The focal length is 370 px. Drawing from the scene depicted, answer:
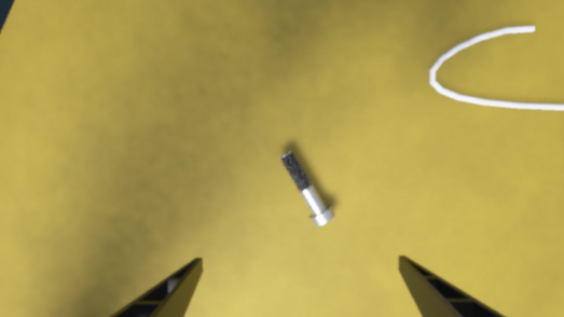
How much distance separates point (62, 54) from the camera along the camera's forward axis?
0.282 m

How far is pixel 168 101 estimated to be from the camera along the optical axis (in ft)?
0.928

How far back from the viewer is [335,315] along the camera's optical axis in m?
0.297

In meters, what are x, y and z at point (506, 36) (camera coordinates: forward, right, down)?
(0.267, 0.161, -0.087)

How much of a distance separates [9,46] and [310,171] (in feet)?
0.792

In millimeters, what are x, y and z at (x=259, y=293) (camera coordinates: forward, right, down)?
(298, -18, 109)

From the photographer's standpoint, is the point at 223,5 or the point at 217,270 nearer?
the point at 223,5

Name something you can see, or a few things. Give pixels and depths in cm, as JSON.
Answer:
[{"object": "bolt", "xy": [307, 191], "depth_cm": 27.1}]

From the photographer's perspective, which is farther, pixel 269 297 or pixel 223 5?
pixel 269 297

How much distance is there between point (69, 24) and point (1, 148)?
0.109 m

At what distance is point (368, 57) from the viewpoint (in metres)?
0.273

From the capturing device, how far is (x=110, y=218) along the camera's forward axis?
29.5cm

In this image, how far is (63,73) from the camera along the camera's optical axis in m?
0.284

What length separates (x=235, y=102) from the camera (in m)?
0.281

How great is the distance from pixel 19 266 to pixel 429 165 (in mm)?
334

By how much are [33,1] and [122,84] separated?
85 mm

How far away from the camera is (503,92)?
0.272m
